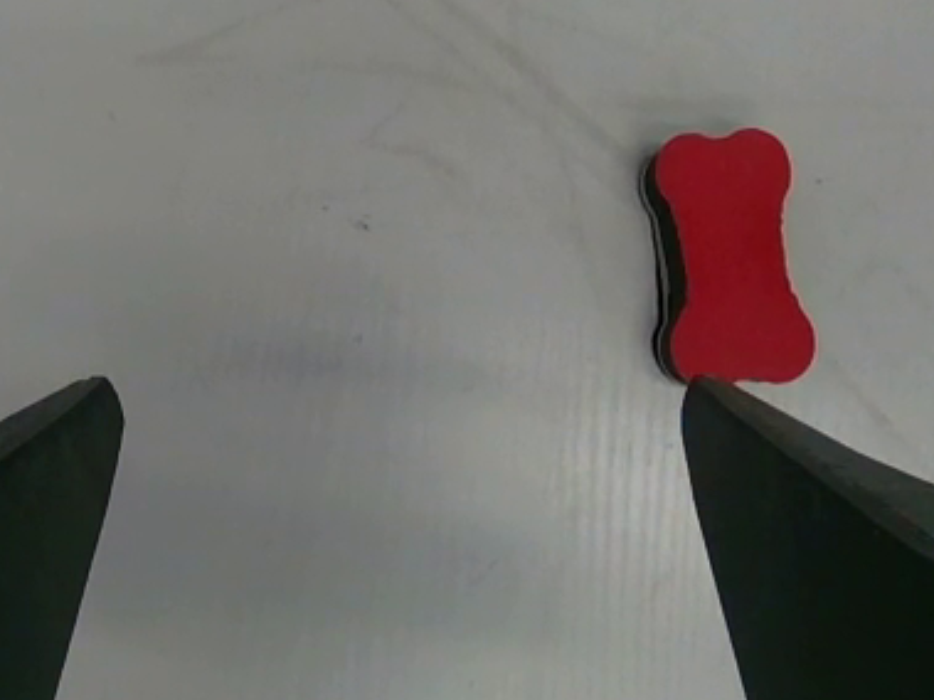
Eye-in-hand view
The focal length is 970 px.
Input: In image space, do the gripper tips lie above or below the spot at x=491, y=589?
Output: above
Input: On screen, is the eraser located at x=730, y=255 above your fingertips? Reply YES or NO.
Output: YES
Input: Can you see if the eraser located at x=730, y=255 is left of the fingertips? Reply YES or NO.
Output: NO
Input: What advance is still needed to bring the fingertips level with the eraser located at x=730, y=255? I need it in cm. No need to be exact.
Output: 9 centimeters
